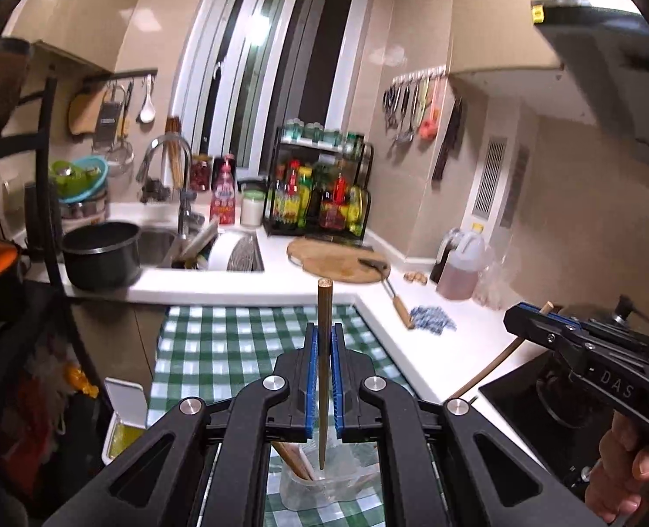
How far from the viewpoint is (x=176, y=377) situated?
0.400m

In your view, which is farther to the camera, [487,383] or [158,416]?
[487,383]

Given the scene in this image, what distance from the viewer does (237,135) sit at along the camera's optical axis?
1.062 m

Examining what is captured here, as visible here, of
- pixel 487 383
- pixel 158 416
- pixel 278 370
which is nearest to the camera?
pixel 278 370

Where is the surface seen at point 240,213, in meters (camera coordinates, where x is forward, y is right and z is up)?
(1.058, -0.345, 0.205)

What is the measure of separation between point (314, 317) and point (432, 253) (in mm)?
502

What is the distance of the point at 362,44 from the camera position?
94.6 centimetres

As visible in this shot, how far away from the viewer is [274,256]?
0.847 meters

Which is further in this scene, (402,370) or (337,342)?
(402,370)

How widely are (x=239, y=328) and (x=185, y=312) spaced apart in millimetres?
144

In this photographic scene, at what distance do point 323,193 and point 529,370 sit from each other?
3.150 feet

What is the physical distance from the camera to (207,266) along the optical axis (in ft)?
2.353

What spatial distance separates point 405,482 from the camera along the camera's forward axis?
40 mm

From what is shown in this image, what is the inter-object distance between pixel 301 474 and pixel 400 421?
0.620 feet

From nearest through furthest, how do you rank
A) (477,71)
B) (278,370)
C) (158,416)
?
(278,370), (158,416), (477,71)

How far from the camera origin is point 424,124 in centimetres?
73.0

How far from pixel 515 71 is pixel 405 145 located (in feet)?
1.662

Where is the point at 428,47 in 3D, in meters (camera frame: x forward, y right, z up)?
(0.681, 0.377, 0.785)

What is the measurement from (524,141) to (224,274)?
105.3 centimetres

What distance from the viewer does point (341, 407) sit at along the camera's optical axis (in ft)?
0.236

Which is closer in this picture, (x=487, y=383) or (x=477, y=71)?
(x=487, y=383)

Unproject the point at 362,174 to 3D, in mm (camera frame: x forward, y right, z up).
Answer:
(1141, 170, 398)

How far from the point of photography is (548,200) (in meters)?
0.662
